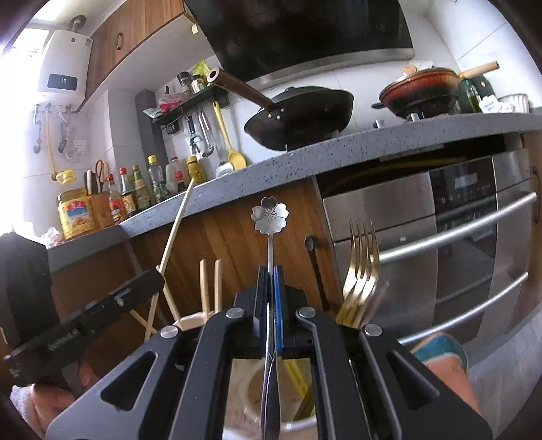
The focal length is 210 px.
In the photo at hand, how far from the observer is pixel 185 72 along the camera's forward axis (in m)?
0.761

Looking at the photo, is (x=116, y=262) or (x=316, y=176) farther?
(x=116, y=262)

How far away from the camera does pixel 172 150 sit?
0.982 metres

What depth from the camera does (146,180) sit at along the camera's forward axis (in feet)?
2.990

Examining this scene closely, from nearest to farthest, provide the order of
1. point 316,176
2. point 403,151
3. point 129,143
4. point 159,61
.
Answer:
1. point 403,151
2. point 316,176
3. point 159,61
4. point 129,143

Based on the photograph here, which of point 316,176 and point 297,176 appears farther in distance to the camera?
point 316,176

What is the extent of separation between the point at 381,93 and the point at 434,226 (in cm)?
48.3

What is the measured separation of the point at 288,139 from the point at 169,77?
0.874 m

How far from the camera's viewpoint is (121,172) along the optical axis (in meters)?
0.655

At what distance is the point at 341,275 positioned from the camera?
345 mm

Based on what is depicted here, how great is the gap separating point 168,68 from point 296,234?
106.5 centimetres

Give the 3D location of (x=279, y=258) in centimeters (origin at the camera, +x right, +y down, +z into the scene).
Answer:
(1.9, 6.4, 36.6)

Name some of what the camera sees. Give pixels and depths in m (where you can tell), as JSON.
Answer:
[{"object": "counter", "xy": [373, 142], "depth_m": 0.259}, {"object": "wooden cabinet", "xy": [234, 237], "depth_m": 0.376}, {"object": "flower-ended spoon", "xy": [270, 213], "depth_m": 0.141}, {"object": "light cup", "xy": [298, 424]}]

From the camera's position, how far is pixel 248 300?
0.094 meters

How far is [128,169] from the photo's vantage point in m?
0.815

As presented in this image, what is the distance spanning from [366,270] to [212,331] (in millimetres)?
98

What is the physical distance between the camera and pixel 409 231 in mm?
299

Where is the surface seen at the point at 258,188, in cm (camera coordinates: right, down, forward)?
(-1.5, -5.1, 31.6)
